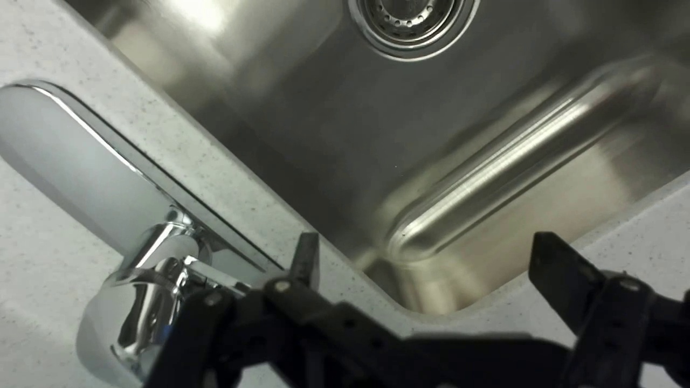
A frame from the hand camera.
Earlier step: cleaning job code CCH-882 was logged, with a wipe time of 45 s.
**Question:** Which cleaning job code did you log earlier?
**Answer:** CCH-882

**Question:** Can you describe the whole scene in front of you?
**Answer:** I'm looking down at an empty stainless steel sink set into a pale speckled countertop. A shiny chrome faucet is mounted on the counter beside the basin. My black gripper fingers reach in from the bottom of the view.

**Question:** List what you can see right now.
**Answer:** Sink, drain, faucet, speckled countertop, black gripper fingers

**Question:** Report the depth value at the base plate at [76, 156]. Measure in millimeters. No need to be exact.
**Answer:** 229

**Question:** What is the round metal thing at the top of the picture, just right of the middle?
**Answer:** It is the drain of the sink.

